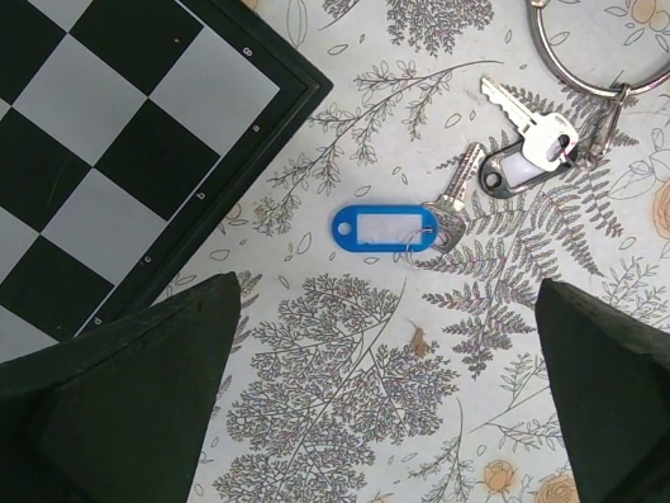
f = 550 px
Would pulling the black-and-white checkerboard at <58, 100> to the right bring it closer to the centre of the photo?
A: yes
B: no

A

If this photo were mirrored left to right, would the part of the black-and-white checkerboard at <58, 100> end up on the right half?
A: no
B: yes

B

